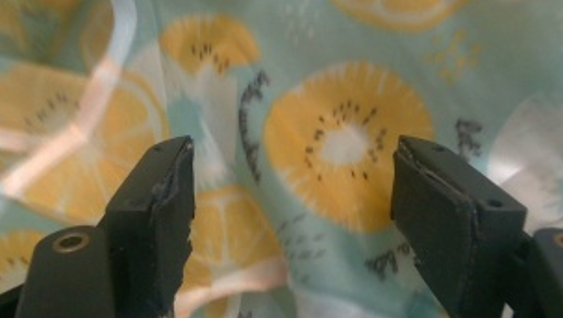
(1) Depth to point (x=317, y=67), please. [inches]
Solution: About 4.2 inches.
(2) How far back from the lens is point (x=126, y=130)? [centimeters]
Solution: About 12.9 centimeters.
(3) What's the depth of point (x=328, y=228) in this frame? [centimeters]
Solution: About 10.0 centimeters.
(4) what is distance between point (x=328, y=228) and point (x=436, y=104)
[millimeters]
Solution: About 39 millimeters.
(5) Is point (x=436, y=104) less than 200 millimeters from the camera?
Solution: Yes.
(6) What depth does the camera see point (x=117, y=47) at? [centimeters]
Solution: About 13.0 centimeters.
